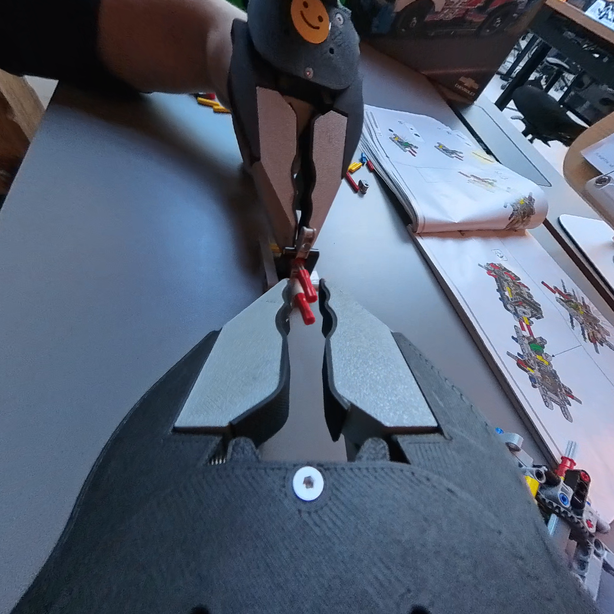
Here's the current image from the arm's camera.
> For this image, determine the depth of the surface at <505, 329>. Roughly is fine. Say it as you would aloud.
twenty-four centimetres
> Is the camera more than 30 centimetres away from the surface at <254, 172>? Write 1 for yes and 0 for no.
0
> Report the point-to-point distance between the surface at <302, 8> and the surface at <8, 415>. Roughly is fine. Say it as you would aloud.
twenty-seven centimetres
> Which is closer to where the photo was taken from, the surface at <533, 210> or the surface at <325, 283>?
the surface at <325, 283>
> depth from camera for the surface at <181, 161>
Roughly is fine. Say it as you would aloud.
twenty-four centimetres
